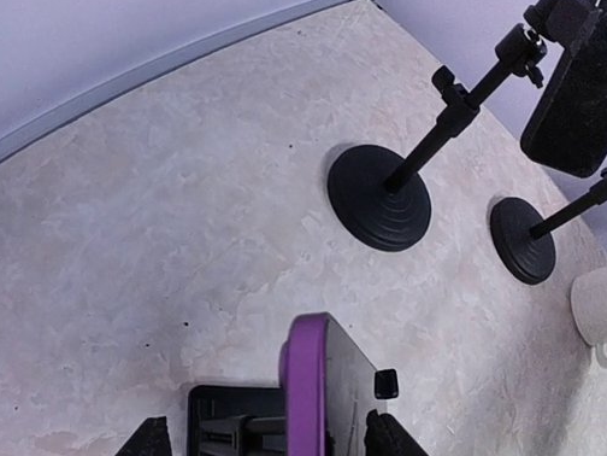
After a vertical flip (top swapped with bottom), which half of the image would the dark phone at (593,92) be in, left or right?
right

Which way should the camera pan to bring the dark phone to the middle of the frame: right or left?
right

